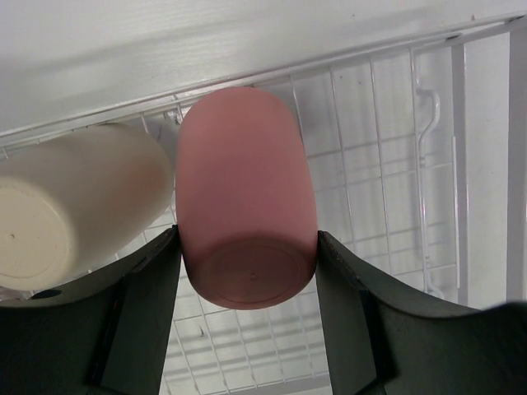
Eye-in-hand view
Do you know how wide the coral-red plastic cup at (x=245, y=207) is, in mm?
Approximately 58 mm.

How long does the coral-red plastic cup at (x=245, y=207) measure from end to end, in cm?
Approximately 10.4 cm.

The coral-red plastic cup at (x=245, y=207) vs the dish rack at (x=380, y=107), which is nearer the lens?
The coral-red plastic cup.

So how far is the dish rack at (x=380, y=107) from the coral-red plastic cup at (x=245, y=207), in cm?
Approximately 19.4 cm.

